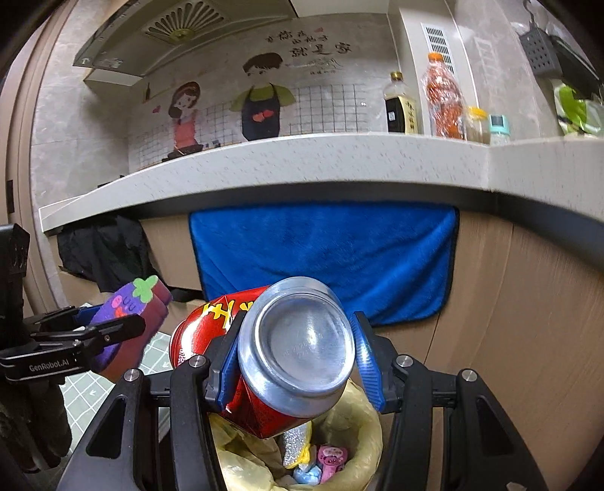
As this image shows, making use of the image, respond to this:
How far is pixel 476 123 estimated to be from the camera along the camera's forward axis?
0.339 meters

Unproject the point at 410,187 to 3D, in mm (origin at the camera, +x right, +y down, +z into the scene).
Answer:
(126, -78, 238)

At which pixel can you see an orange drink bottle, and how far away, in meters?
[444, 98], 0.349 meters

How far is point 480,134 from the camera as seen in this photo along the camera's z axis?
0.355m

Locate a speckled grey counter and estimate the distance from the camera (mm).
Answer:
[302,159], 238 mm

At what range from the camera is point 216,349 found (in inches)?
3.31

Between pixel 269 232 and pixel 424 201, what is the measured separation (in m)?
0.193

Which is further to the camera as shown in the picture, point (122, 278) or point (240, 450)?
point (122, 278)

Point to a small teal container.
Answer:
(500,130)

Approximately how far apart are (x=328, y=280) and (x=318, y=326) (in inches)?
7.58

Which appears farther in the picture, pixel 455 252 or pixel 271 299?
pixel 455 252

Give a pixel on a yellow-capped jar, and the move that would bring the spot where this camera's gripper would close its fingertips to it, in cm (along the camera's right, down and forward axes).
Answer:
(476, 125), offset (39.0, -32.6, 21.2)

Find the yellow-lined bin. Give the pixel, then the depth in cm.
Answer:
(362, 427), 23.1 cm

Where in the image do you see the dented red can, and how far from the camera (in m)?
(264, 363), 0.082 m

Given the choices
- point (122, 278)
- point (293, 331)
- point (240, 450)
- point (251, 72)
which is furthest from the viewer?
point (251, 72)

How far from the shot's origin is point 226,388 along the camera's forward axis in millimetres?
69

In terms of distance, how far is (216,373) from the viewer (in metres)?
0.070

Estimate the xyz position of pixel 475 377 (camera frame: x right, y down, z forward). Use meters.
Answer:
(0.064, 0.044, 0.058)

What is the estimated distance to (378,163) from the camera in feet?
0.727

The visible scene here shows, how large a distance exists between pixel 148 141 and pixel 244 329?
127.7 cm

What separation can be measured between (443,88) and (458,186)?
1.105 feet

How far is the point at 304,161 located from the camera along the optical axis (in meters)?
0.238

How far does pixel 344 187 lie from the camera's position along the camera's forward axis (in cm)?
25.9
